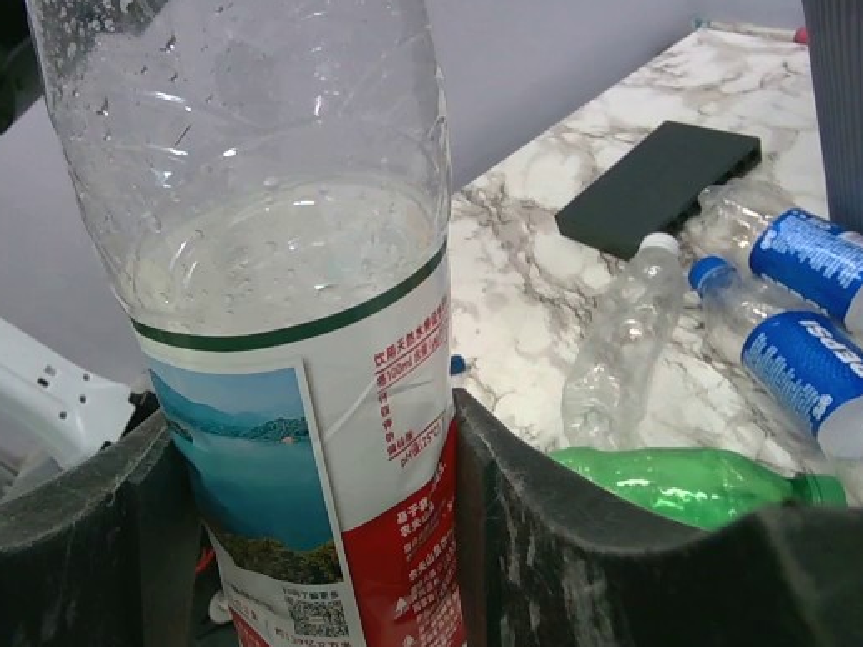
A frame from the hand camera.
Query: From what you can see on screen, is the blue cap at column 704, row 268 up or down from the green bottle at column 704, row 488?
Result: up
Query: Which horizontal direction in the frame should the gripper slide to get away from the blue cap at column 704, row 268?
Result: left
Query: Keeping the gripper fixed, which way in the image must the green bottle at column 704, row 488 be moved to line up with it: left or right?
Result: left
